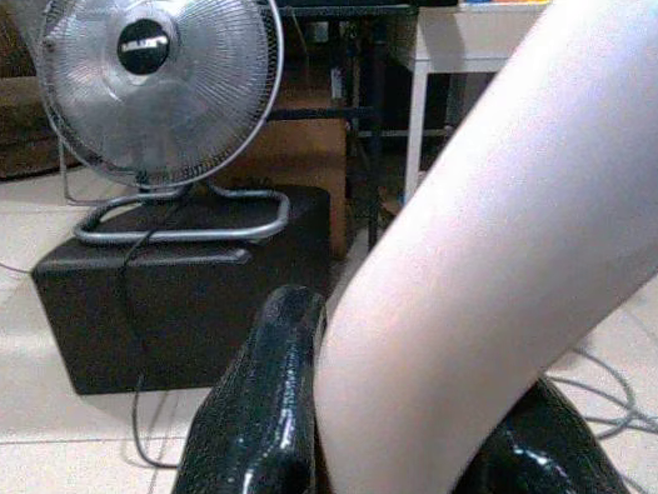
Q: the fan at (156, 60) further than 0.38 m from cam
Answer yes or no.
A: Yes.
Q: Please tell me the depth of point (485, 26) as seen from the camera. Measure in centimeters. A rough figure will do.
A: Looks like 95 cm.
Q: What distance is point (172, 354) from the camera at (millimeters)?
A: The camera is 875 mm from point (172, 354).
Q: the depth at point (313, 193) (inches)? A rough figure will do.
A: Point (313, 193) sits about 41 in away.
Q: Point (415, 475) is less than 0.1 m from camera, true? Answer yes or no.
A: Yes.
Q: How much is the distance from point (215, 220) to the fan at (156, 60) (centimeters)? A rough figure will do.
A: They're about 27 cm apart.
